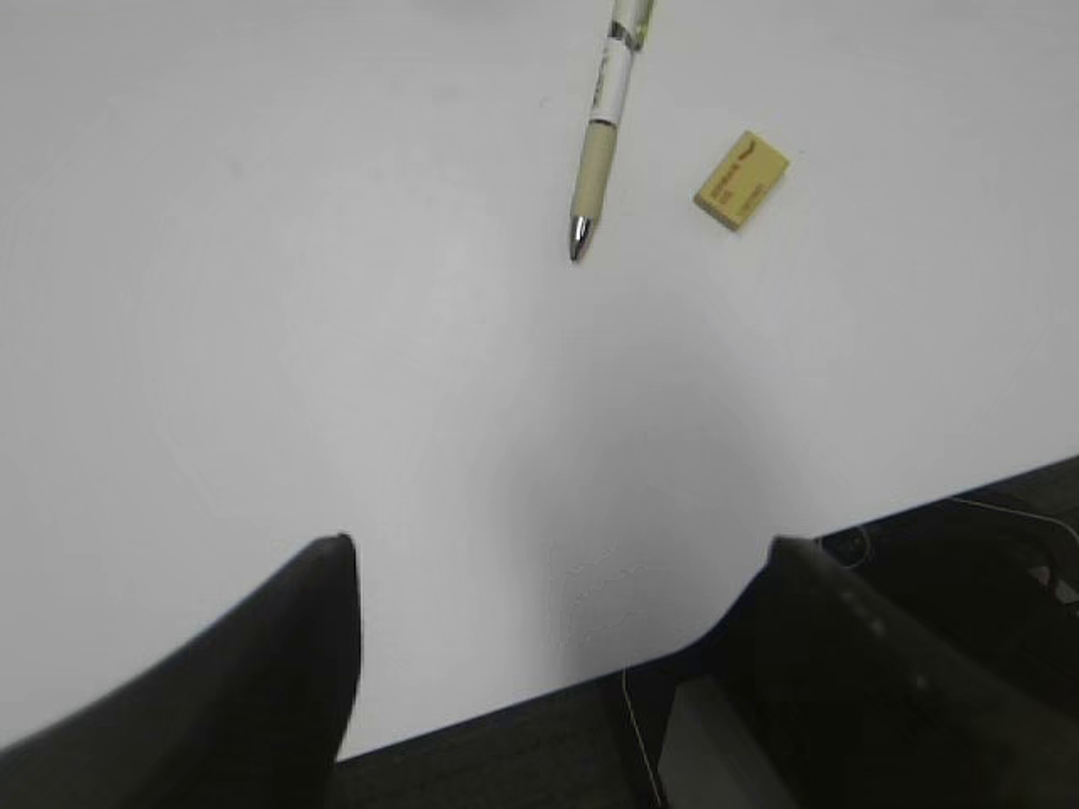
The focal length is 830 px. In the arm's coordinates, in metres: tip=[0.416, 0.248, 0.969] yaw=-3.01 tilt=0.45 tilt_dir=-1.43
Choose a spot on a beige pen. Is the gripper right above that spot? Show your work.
Beige pen: pixel (601, 145)
Where the gripper would land: (554, 512)
Offset right in the picture ≈ 0.016 m
Offset up in the picture ≈ 0.134 m
Picture right, in the arm's axes = (cos(yaw), sin(yaw)) = (cos(-3.01), sin(-3.01)) = (-0.991, -0.131)
Picture up, in the arm's axes = (-sin(yaw), cos(yaw)) = (0.131, -0.991)
Move = offset right × picture right + offset up × picture up = 0.016 × (-0.991, -0.131) + 0.134 × (0.131, -0.991) = (0.002, -0.135) m
Goal = tip + move = (0.416, 0.248) + (0.002, -0.135) = (0.418, 0.113) m
Distance to move = √(0.002² + (-0.135)²) = 0.135 m
Lined up (within 0.02 m)? 0.135 ≥ 0.02, so no
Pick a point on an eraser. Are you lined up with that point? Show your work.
Eraser: pixel (740, 177)
Where the gripper would land: (554, 512)
Offset right in the picture ≈ 0.065 m
Offset up in the picture ≈ 0.119 m
Picture right, in the arm's axes = (cos(yaw), sin(yaw)) = (cos(-3.01), sin(-3.01)) = (-0.991, -0.131)
Picture up, in the arm's axes = (-sin(yaw), cos(yaw)) = (0.131, -0.991)
Move = offset right × picture right + offset up × picture up = 0.065 × (-0.991, -0.131) + 0.119 × (0.131, -0.991) = (-0.049, -0.126) m
Goal = tip + move = (0.416, 0.248) + (-0.049, -0.126) = (0.367, 0.122) m
Distance to move = √((-0.049)² + (-0.126)²) = 0.135 m
Lined up (within 0.02 m)? 0.135 ≥ 0.02, so no
